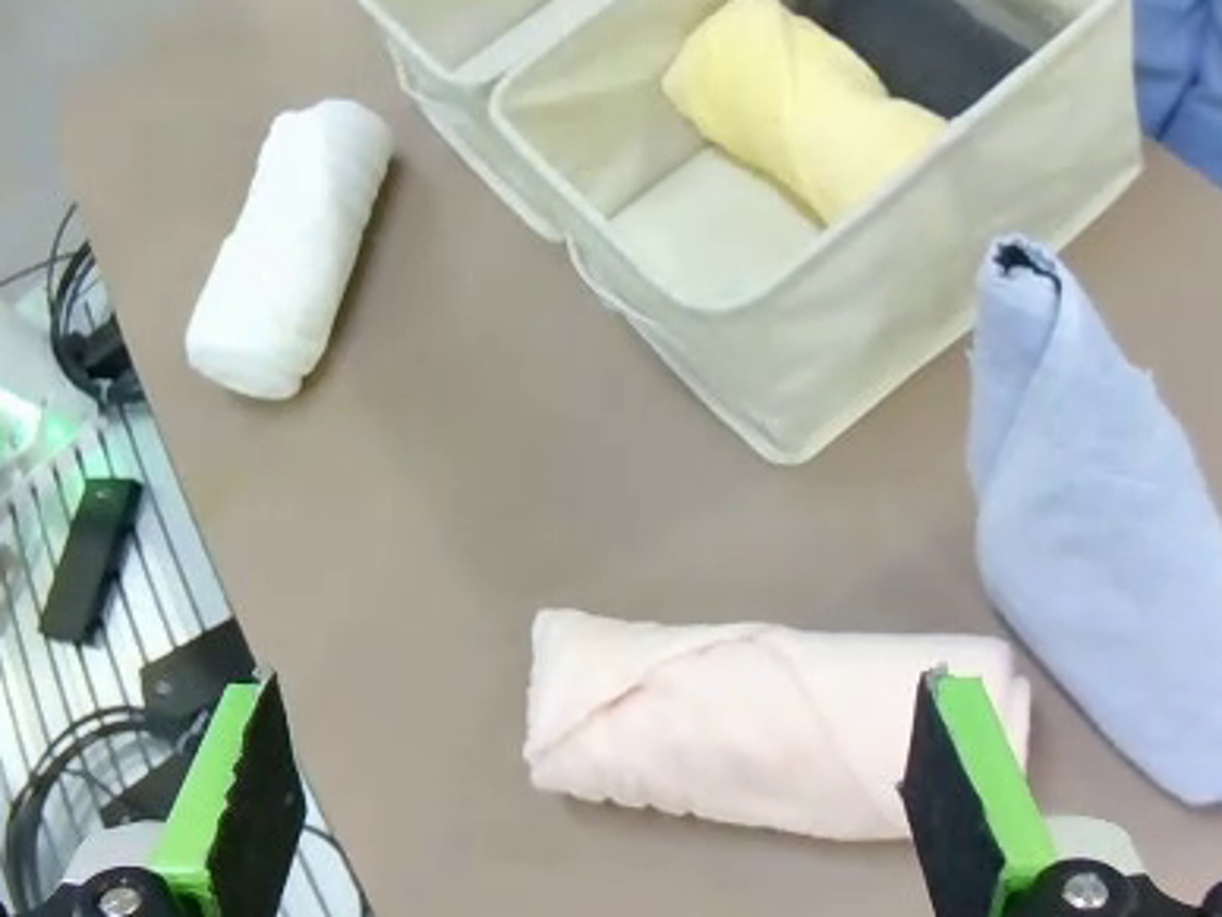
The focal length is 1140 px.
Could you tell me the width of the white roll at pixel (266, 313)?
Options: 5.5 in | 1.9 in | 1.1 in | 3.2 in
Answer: 3.2 in
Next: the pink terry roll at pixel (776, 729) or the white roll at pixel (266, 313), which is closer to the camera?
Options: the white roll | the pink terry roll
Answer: the pink terry roll
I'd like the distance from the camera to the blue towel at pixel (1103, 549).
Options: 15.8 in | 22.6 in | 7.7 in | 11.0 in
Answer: 15.8 in
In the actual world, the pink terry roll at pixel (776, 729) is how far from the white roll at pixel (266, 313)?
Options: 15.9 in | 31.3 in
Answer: 15.9 in
